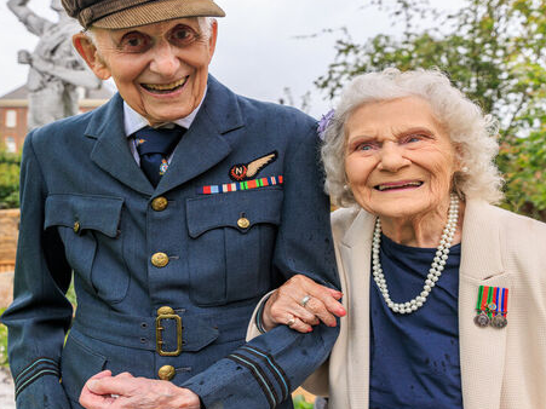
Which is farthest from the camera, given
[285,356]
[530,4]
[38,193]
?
[530,4]

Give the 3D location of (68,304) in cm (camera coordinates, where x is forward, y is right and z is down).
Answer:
(190, -68, 33)

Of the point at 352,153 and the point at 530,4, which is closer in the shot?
the point at 352,153

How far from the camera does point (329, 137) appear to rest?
1.78 m

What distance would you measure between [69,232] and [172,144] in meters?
0.40

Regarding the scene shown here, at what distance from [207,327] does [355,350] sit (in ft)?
1.60

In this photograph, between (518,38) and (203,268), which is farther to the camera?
(518,38)

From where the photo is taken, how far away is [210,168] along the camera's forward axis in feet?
5.28

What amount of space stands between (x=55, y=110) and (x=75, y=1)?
30.5ft

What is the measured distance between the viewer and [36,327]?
1768 mm

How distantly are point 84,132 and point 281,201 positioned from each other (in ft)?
2.13

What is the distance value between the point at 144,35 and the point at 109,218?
0.51 metres

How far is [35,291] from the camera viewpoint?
5.87ft

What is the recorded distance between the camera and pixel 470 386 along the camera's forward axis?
157cm

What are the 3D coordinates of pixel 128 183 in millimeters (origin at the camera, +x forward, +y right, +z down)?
(1601, -406, -60)

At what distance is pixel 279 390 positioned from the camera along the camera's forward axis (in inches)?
58.0

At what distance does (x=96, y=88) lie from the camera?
871cm

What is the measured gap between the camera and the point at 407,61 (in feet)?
16.7

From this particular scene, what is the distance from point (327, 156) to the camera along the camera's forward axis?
5.78 feet

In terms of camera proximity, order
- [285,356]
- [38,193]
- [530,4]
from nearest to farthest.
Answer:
1. [285,356]
2. [38,193]
3. [530,4]

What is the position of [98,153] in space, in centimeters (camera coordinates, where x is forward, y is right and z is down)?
(166, -51, -15)

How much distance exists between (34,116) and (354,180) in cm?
989

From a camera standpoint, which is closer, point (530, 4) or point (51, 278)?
point (51, 278)
